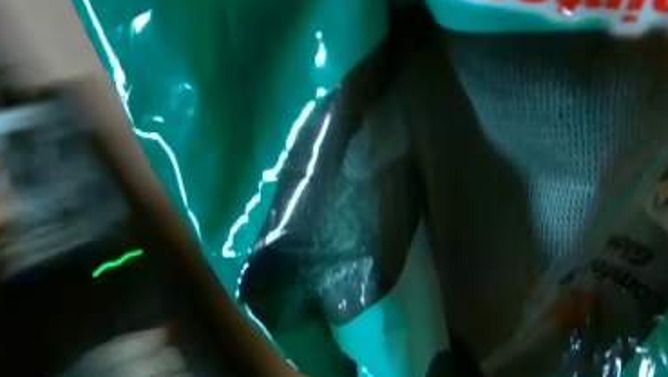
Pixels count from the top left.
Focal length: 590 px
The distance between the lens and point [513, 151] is 8 centimeters.
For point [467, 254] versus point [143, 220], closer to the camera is point [467, 254].
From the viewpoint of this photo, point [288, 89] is 8 centimeters away.
